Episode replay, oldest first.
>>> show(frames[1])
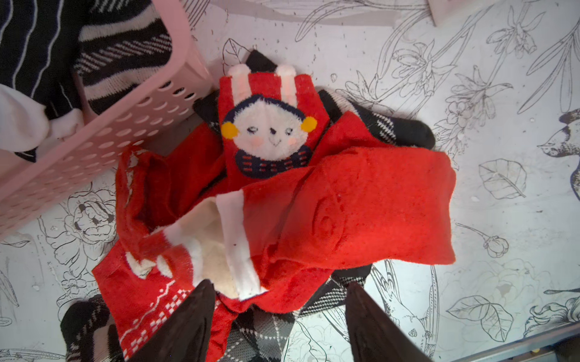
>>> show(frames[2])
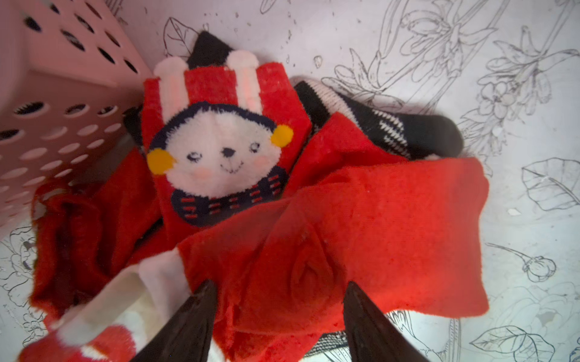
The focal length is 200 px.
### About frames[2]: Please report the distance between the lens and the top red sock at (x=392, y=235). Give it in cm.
9.8 cm.

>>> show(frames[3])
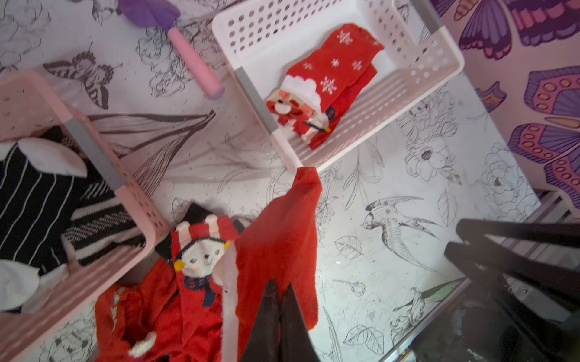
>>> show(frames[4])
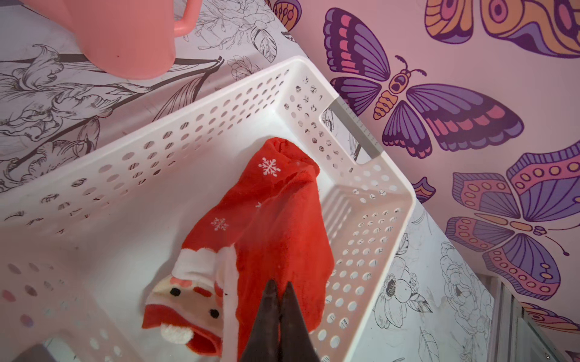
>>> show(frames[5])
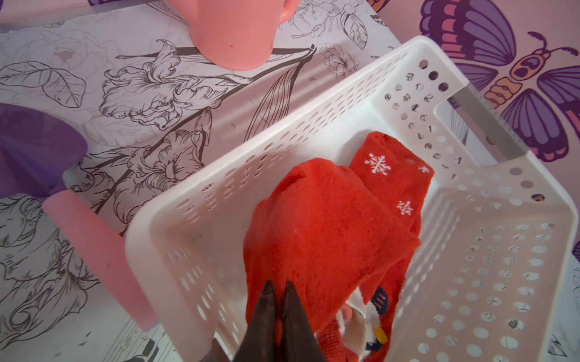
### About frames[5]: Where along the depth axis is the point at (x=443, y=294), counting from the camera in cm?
19.7 cm.

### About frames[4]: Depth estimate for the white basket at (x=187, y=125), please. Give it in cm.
16.7 cm.

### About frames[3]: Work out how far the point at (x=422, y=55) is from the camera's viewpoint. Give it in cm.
32.4 cm.

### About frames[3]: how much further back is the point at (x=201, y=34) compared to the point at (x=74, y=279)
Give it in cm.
6.8 cm.

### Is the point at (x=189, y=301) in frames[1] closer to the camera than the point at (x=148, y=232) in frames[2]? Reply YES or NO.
YES.

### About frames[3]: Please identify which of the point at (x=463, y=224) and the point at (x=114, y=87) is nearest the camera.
The point at (x=463, y=224).

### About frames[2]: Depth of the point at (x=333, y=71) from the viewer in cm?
12.6 cm.

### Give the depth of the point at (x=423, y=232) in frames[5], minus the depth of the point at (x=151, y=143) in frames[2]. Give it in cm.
13.8 cm.

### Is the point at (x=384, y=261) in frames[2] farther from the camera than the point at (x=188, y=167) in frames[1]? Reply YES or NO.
NO.

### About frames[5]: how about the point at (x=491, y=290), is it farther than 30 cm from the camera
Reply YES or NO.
NO.

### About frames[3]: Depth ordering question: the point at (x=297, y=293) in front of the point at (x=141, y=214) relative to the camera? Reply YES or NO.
YES.

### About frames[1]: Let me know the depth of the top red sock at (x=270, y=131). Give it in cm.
13.9 cm.

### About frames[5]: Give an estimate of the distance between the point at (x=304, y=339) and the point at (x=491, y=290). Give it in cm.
21.0 cm.

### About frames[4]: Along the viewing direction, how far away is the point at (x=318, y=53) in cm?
40.1 cm.

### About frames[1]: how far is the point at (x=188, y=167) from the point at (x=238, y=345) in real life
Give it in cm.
13.0 cm.

